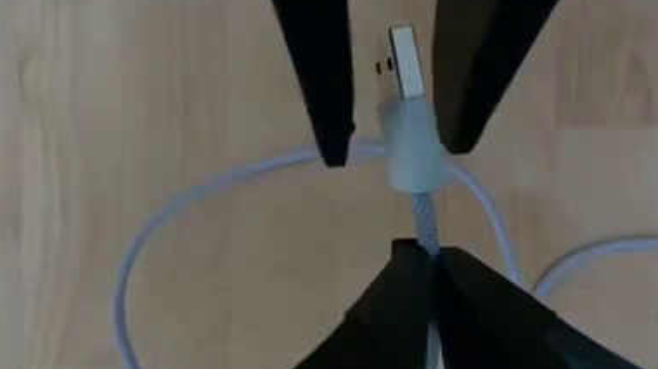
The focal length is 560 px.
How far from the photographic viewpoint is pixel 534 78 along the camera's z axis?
23.0cm

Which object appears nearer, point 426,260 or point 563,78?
point 426,260

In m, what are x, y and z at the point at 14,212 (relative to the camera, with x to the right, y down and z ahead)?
(-0.140, 0.012, 0.262)

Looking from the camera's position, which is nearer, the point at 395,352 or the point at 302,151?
the point at 395,352

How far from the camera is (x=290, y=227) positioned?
0.244 meters

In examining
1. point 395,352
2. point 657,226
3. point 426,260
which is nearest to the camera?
point 395,352

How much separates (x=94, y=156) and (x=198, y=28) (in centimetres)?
7.3

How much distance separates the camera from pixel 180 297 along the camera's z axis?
25.0 cm

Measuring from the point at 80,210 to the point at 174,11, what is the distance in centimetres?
9.8

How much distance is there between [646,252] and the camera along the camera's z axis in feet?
0.728

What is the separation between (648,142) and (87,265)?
0.247 m

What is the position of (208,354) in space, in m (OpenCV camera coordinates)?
(-0.051, 0.073, 0.248)

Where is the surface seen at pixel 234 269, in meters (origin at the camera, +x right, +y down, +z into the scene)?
(-0.040, 0.036, 0.247)

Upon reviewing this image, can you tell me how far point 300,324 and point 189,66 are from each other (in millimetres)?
123

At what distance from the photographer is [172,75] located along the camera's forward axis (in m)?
0.253

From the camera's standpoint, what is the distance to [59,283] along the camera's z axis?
25.8 cm

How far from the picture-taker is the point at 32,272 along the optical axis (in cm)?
26.0

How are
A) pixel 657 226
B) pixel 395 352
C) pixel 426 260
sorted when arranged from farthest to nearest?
pixel 657 226 > pixel 426 260 > pixel 395 352

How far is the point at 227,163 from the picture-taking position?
0.249m

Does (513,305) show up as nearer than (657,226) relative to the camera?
Yes

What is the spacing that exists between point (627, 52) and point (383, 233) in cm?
12.8

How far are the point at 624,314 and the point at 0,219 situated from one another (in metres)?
0.274

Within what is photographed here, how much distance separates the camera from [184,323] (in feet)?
0.819
